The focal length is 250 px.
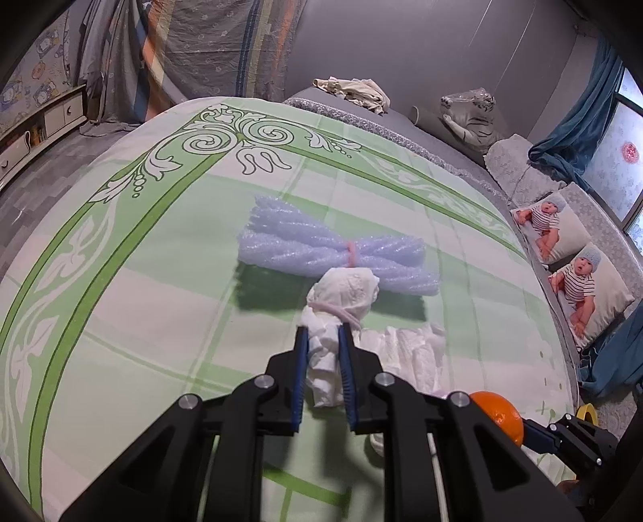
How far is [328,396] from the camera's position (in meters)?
0.112

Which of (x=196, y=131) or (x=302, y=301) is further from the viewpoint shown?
(x=196, y=131)

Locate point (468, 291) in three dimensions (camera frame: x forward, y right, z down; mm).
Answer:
(229, 155, 19)

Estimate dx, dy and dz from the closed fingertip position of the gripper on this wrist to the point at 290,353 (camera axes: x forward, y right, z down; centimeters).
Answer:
(-3.5, -1.2, -0.3)

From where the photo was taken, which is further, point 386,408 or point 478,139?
point 478,139

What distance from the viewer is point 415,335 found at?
13.3 cm

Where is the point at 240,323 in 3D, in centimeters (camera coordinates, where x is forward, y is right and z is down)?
(14.0, -4.9, 3.0)

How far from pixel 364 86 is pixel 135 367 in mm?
1740

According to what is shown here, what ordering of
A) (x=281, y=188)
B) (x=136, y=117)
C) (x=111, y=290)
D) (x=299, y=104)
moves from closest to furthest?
(x=111, y=290), (x=281, y=188), (x=299, y=104), (x=136, y=117)

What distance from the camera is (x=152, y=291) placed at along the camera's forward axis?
130 mm

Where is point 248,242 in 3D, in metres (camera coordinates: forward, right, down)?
(0.138, -0.043, -0.018)

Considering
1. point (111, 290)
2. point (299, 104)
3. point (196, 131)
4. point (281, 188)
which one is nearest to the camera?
point (111, 290)

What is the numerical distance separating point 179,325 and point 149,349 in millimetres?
24

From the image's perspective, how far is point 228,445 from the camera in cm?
4.8

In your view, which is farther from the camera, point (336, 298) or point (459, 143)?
point (459, 143)

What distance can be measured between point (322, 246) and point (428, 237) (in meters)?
0.160

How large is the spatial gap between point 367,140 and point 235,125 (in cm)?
22.0

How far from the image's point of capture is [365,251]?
0.561 feet

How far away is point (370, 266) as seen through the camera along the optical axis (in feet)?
0.544

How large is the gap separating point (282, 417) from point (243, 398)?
1.3 centimetres

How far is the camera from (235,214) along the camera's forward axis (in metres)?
0.191

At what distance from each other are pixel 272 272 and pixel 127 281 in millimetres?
103

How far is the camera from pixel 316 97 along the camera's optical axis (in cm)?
106.7

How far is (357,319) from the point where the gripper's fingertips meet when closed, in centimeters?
2.2

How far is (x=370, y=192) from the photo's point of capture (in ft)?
0.910

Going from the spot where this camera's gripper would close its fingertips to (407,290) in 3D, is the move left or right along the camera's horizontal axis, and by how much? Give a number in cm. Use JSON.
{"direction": "right", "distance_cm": 6.2}

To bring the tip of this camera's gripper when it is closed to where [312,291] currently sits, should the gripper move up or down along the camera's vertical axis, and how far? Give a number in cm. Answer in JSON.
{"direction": "up", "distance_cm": 2.5}
